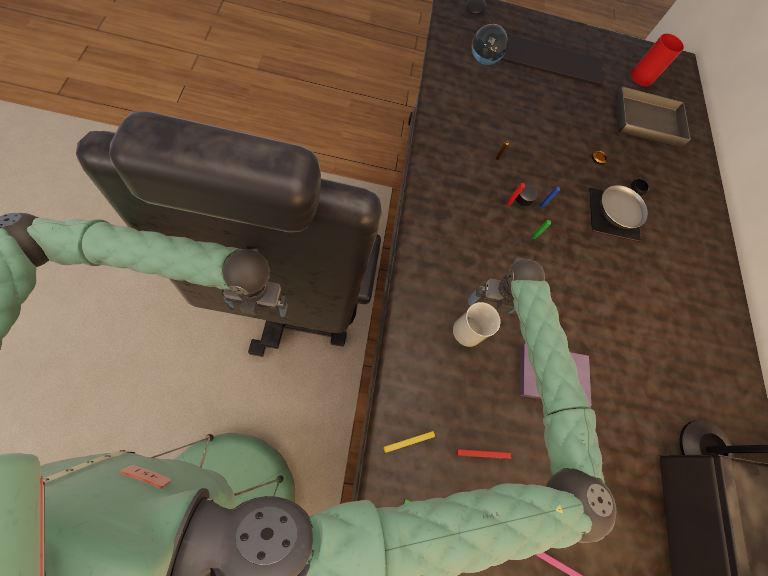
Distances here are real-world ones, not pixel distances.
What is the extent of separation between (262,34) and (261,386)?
7.354ft

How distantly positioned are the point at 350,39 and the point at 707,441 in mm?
2902

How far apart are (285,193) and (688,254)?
5.366ft

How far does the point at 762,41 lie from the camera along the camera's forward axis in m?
1.733

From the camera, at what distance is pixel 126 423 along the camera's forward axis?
1761 millimetres

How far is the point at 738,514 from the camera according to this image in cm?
105.6

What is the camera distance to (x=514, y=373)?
1.321m

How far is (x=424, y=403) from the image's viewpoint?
1.240 m

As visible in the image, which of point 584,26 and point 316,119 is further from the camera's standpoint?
point 316,119

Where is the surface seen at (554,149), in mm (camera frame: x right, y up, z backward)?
(689, 560, -1703)

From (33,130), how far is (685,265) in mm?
3104

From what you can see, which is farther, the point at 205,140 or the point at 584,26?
the point at 584,26

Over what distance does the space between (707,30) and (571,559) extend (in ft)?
7.976

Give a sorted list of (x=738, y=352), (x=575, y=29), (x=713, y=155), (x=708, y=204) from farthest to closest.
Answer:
(x=575, y=29), (x=713, y=155), (x=708, y=204), (x=738, y=352)

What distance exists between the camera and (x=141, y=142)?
62.5 cm

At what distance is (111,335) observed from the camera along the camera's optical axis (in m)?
1.879

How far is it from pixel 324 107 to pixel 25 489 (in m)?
2.571

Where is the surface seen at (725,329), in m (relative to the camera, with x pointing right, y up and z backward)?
(1.227, -0.149, -1.514)

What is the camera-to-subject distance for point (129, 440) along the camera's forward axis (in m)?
1.740

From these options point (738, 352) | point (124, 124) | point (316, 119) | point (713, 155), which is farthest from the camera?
point (316, 119)

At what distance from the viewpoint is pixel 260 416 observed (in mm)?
1856

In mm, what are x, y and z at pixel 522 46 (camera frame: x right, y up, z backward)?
(619, 1079, -1883)
